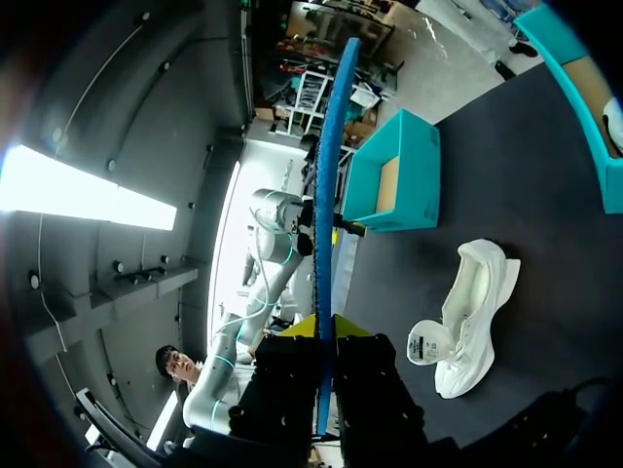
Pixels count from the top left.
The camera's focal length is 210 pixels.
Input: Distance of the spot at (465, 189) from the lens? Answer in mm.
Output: 374 mm
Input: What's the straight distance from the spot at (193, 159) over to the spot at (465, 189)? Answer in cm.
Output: 479.9 cm
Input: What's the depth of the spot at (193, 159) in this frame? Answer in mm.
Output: 3520 mm
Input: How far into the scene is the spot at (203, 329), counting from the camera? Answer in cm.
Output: 426.5 cm
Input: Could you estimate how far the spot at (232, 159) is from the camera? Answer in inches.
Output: 174.1 in
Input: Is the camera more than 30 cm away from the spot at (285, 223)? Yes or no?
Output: Yes
